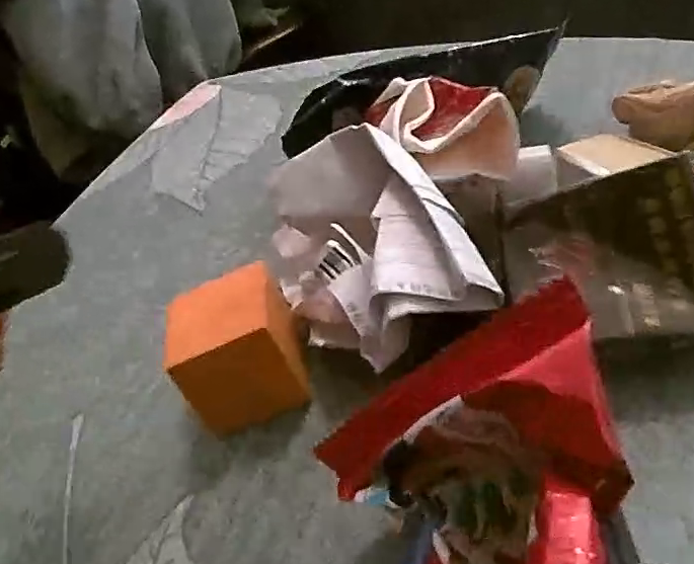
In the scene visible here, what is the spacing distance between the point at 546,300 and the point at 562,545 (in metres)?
0.045

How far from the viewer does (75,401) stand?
0.798 feet

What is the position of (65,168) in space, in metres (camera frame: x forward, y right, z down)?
(0.710, -0.356, -0.146)

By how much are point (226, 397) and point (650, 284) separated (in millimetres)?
130

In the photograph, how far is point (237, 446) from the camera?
0.193m

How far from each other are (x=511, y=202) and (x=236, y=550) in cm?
13.0

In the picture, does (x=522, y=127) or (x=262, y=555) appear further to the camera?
(x=522, y=127)

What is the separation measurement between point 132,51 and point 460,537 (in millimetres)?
693

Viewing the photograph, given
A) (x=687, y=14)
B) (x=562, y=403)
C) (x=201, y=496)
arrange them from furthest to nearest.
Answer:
1. (x=687, y=14)
2. (x=201, y=496)
3. (x=562, y=403)

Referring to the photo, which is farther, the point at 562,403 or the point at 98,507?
the point at 98,507

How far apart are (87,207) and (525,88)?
286mm

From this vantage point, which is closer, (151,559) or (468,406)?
(468,406)

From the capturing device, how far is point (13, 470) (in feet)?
0.748

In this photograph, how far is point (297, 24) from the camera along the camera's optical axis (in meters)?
0.856

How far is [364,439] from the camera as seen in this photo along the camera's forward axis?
0.409 ft

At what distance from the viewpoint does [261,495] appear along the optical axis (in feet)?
0.576

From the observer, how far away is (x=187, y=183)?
1.178ft

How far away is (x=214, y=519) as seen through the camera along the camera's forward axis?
175 mm

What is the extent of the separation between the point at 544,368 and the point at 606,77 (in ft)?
0.845

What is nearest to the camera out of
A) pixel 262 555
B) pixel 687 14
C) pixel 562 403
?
pixel 562 403

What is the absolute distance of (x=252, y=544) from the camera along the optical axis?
164mm

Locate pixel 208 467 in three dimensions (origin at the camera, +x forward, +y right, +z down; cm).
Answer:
(19.1, -4.7, 5.7)

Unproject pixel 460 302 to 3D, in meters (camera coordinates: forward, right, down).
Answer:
(0.156, 0.029, 0.005)
